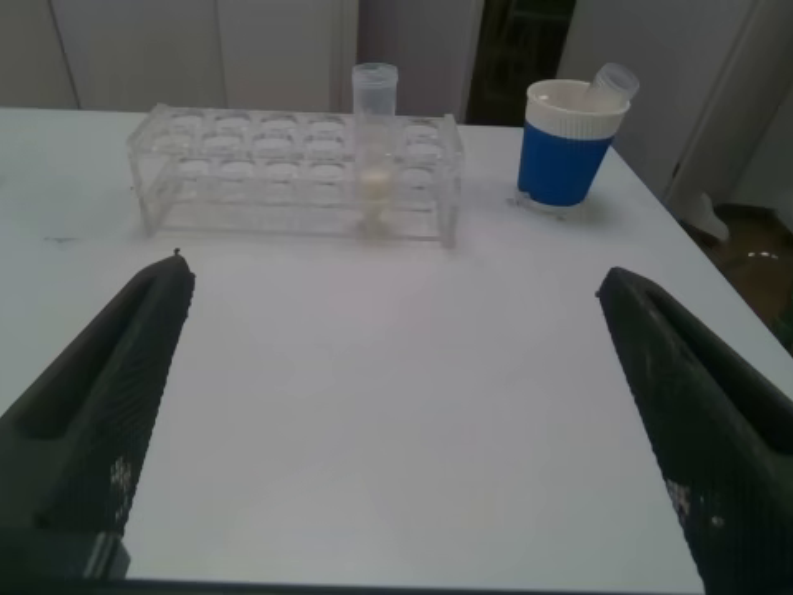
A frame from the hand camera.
I need the width of the blue-sleeved cup. -> 63 millimeters
how big is the blue-sleeved cup lengthwise -> 105 millimeters
Need depth of the blue-sleeved cup from the camera. -> 398 millimeters
